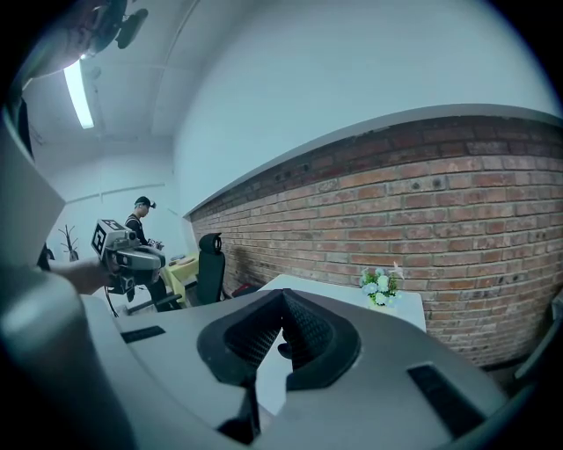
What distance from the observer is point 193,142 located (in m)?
1.224

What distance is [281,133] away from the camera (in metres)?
0.522

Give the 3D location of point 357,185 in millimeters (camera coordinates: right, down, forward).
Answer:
(318, -166, 508)

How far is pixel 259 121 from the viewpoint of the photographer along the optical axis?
58.2cm

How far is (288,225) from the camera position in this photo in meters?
0.787

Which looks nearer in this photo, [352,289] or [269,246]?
[352,289]

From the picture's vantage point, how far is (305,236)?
2.384 feet

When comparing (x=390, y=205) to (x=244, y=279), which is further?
(x=244, y=279)

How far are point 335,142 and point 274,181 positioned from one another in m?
0.406

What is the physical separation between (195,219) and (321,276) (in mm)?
2222

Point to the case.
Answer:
(284, 350)

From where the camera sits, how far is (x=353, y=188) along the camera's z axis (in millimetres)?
523

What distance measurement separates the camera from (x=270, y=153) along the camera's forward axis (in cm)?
58.3

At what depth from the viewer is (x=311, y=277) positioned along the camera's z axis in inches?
29.59

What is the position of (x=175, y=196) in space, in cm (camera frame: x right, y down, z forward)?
(-212.9, -55.1, 219.6)

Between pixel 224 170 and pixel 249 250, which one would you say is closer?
pixel 224 170

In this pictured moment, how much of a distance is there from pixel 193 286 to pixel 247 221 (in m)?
2.343

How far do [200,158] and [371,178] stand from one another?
1451 mm
